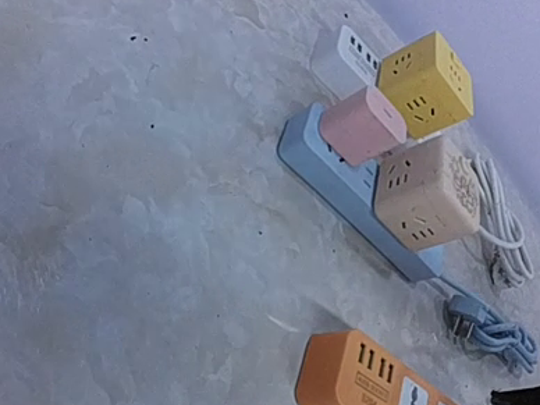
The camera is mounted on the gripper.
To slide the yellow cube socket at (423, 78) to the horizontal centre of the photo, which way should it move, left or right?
left
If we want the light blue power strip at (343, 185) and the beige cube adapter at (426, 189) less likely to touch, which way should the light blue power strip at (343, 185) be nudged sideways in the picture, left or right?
left
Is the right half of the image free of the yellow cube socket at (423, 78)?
no
